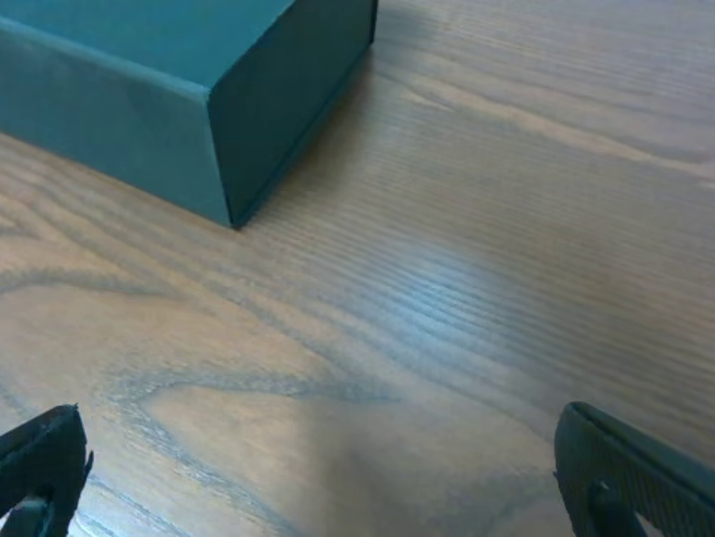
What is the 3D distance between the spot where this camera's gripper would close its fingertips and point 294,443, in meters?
0.100

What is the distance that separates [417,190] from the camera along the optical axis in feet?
0.858

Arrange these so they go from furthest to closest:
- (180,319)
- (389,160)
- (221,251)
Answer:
(389,160) > (221,251) > (180,319)

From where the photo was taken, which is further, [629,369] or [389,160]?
[389,160]

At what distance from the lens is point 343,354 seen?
0.685 ft

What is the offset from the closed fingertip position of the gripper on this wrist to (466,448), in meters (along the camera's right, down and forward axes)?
(0.051, 0.035, 0.097)

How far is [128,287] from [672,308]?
251mm

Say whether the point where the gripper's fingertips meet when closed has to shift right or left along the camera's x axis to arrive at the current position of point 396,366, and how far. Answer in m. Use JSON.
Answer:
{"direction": "right", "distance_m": 0.025}

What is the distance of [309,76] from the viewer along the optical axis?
24.6 centimetres

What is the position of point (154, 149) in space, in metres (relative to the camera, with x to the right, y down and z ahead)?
(-0.091, -0.053, 0.209)

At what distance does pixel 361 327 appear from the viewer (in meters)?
0.216

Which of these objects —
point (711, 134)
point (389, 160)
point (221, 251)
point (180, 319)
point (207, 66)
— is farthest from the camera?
point (711, 134)

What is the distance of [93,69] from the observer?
0.182 meters

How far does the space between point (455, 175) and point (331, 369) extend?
0.428 feet

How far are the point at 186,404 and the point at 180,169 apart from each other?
10.4cm

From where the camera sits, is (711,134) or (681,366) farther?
(711,134)

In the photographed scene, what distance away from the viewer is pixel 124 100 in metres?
0.190

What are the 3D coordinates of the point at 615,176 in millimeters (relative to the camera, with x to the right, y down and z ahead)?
(140, -50, 277)

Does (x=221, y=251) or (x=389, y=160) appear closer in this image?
(x=221, y=251)

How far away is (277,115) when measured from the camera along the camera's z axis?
0.229 m

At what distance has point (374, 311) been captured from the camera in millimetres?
221

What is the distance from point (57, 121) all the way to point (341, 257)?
156mm

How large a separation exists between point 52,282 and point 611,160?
11.86 inches

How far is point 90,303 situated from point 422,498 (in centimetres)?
16.5

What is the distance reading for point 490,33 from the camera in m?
0.345

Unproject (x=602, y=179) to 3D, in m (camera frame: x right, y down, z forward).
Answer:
(0.132, -0.048, 0.275)

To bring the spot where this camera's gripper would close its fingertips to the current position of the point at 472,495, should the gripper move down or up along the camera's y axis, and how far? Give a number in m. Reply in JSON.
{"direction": "down", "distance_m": 0.049}
